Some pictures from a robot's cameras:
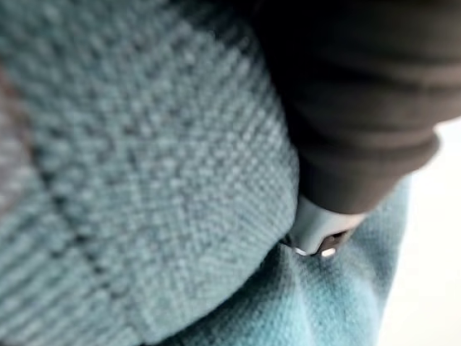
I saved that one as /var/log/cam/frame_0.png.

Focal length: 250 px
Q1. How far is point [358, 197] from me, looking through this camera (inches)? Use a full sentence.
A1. Measured from the camera, point [358, 197] is 2.7 inches away.

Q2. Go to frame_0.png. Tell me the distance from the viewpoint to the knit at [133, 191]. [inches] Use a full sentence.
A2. The knit at [133, 191] lies at roughly 1.9 inches from the camera.

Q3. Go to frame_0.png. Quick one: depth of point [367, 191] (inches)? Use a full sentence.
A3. The distance from the camera to point [367, 191] comes out to 2.7 inches.

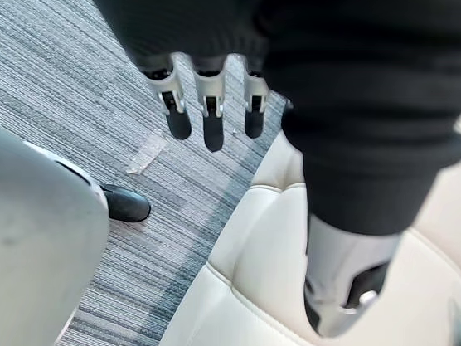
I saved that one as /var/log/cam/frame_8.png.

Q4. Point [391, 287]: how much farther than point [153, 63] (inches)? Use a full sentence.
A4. Relative to point [153, 63], point [391, 287] is further back by 7.1 inches.

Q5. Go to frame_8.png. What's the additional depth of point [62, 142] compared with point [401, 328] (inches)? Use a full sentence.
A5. The offset in depth of point [62, 142] relative to point [401, 328] is 10.0 inches.

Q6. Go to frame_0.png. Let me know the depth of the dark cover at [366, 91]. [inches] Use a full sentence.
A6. From the lens, the dark cover at [366, 91] is about 2.1 inches away.

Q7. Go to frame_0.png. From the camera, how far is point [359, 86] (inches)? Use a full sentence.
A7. Looking through the camera, point [359, 86] is about 2.1 inches away.

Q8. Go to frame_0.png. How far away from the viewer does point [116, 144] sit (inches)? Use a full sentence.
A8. The estimated depth of point [116, 144] from the camera is 1.9 inches.

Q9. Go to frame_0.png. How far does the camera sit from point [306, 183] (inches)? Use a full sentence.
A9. Relative to the camera, point [306, 183] sits at a depth of 2.8 inches.

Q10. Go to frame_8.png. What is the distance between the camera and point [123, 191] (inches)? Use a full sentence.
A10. Point [123, 191] is at a depth of 22.3 inches.

